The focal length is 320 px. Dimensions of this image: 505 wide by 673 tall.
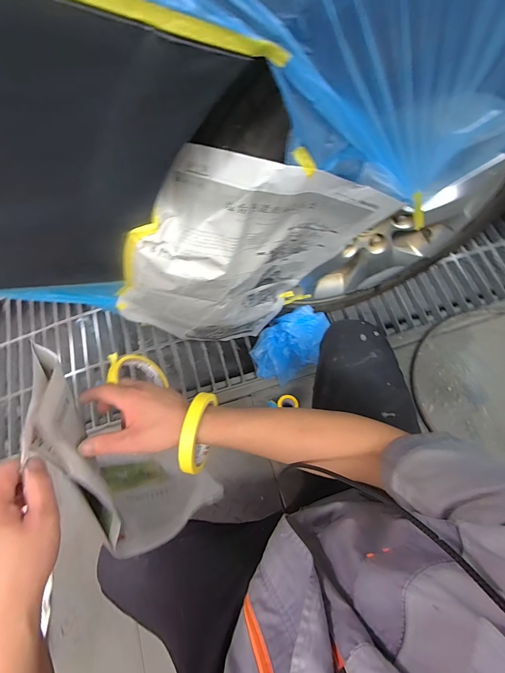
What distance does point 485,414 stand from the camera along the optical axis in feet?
2.660

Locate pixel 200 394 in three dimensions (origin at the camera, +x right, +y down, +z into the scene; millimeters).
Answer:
(-64, 72, 399)

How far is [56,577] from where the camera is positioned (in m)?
0.769

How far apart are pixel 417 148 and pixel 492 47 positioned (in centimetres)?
11.3

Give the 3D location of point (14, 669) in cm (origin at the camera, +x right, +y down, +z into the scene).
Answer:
(-18.6, 26.0, 25.1)

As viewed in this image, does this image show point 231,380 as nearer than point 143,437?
No

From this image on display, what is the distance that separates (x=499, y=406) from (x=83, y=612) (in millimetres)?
1125

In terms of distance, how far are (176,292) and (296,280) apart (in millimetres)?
287

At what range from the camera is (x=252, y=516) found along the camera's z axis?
773mm

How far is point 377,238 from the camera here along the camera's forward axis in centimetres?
66.3

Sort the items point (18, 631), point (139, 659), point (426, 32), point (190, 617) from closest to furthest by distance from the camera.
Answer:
point (18, 631)
point (426, 32)
point (190, 617)
point (139, 659)

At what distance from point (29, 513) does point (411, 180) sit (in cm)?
63.0

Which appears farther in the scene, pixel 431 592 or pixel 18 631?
pixel 18 631

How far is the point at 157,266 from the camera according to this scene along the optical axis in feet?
1.522

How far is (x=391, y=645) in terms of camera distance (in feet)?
0.745

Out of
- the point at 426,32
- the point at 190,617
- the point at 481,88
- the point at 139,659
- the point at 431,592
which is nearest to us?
the point at 431,592

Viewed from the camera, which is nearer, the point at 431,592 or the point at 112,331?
the point at 431,592

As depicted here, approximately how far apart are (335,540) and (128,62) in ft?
1.592

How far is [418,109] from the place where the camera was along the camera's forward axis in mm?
375

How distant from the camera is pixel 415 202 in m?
0.551

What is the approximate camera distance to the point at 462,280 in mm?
931

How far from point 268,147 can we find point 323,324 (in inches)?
19.05

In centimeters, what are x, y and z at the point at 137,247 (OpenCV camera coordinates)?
(-15.7, -12.2, 44.2)
